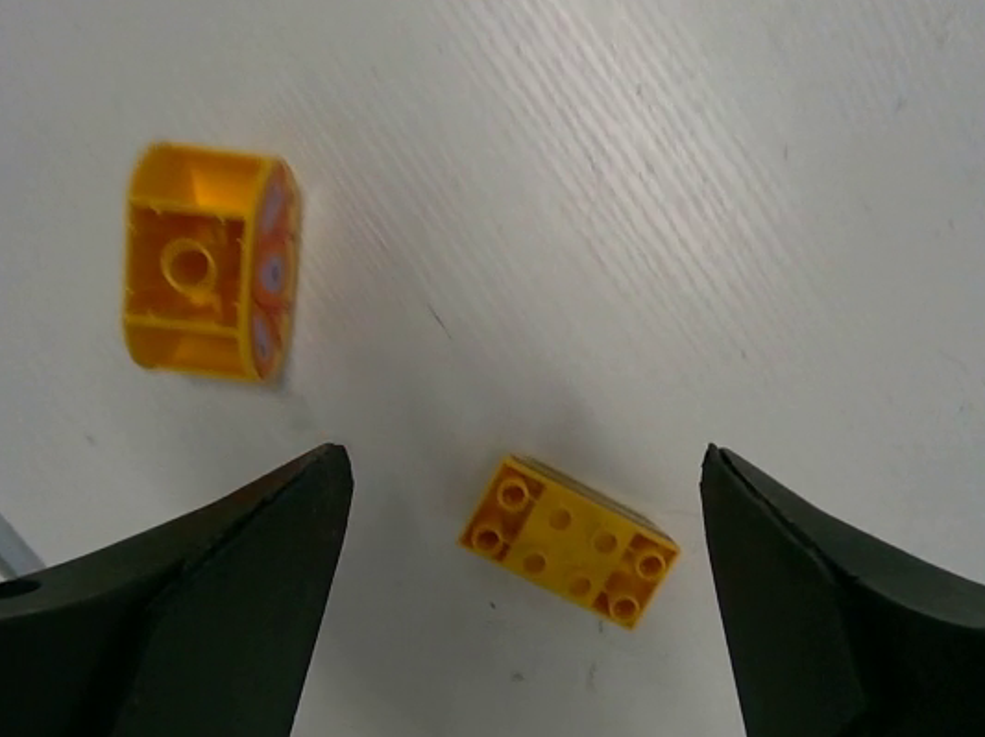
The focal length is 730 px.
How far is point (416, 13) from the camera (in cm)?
21.3
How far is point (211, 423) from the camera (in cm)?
23.3
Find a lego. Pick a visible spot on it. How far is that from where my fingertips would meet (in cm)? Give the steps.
Where the fingertips would meet: at (524, 462), depth: about 14.9 cm
Lego: at (540, 523), depth: about 22.4 cm
Forward = object depth - fingertip depth = 22.4 - 14.9 = 7.5 cm
Right of the fingertips: about 0.2 cm
Down from the fingertips: about 2.7 cm
Straight-line distance = sqrt(forward^2 + right^2 + down^2) = sqrt(7.5^2 + 0.2^2 + 2.7^2) = 8.0 cm
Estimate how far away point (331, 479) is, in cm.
13.7
